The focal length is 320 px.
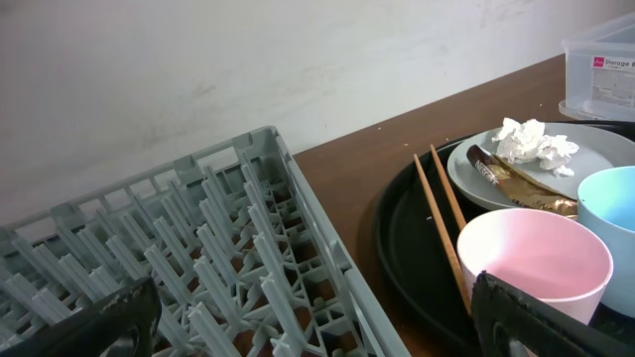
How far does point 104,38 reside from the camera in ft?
1.581

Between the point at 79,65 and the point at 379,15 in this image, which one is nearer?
the point at 79,65

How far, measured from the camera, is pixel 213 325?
0.233 meters

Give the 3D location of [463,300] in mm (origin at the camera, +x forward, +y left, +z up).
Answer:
(263, -119, -100)

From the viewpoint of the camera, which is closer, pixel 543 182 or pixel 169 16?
pixel 543 182

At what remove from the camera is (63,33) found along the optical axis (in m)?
0.468

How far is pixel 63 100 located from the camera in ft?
1.653

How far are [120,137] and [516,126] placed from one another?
0.606 meters

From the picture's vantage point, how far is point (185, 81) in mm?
534

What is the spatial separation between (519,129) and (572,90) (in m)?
0.137

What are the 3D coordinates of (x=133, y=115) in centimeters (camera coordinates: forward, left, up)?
(53.7, 31.1, 10.7)

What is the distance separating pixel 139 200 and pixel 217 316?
9.81 inches

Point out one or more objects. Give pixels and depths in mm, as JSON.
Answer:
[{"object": "small label", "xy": [605, 60], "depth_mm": 387}, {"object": "pale wall", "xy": [198, 68], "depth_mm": 531}]

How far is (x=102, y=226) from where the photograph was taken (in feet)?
1.486

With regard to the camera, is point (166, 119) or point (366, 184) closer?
point (366, 184)

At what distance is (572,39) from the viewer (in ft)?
1.434

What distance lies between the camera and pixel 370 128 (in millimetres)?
640

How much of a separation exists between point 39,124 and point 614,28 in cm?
87.3
